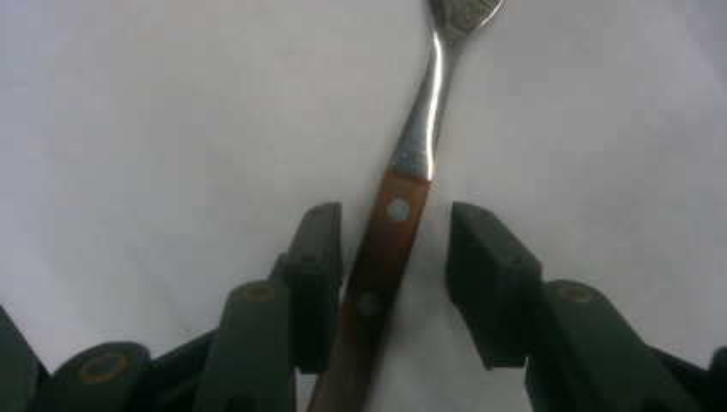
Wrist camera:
quick q: point column 420, row 318 under 6.9 cm from the cam? Write 1 for yes and 0 for no.
0
Estimate the distance between the camera and point column 283, row 93. (Unit: cm) No need to be exact.
11
What's the camera depth reading for point column 535, row 30 in cm? No need to be exact.
11
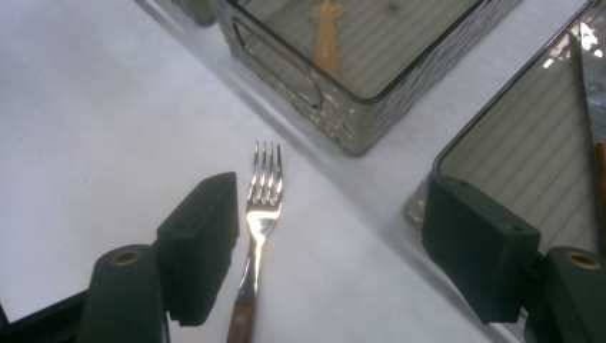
quick q: point column 75, row 25 under 62 cm from the cam? Write 1 for yes and 0 for no.
1
Estimate the distance between the camera and point column 262, row 40. (Unit: cm) No need to be exact.
19
What's the camera depth reading for point column 63, row 139 in cm? No need to be exact.
25
